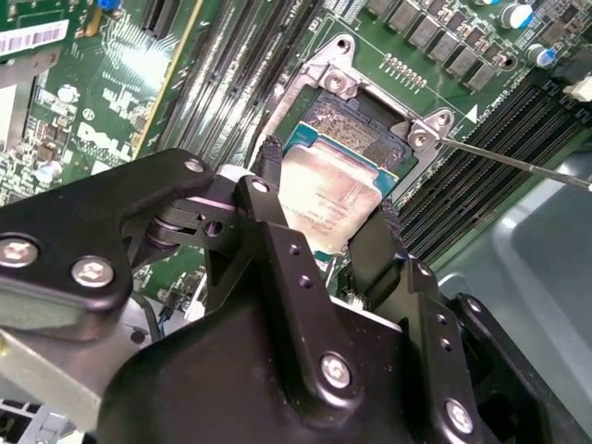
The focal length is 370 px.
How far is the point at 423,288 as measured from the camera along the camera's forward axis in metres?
0.110

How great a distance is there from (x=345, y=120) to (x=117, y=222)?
116 millimetres

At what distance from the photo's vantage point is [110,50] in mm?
154

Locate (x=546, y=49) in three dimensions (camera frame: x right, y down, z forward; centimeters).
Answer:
(9.8, -6.6, 14.1)

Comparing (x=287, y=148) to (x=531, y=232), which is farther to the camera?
(x=531, y=232)

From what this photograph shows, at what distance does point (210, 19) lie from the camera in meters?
0.137

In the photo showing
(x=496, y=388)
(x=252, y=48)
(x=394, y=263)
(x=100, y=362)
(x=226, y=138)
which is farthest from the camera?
(x=226, y=138)

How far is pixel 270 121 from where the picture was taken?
0.167 metres

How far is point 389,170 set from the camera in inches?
6.91

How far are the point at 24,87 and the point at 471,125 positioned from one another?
0.657 feet

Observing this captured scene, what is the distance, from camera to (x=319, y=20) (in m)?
0.144

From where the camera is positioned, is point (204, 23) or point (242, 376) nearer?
point (242, 376)

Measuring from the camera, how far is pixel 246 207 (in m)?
0.100

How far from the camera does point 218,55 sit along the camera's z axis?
15.1 centimetres

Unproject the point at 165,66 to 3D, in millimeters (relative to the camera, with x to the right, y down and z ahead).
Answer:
(-56, -66, 157)

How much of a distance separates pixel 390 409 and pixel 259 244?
4.4cm

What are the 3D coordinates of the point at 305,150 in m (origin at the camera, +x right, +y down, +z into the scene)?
(0.004, -0.025, 0.134)

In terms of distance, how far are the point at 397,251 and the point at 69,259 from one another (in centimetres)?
9.9

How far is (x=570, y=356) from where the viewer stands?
13.5cm

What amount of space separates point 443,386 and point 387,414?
13 mm

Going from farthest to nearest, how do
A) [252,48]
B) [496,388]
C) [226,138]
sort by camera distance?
[226,138], [252,48], [496,388]

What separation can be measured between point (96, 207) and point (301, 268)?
4.4 cm

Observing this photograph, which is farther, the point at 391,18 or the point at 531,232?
the point at 531,232
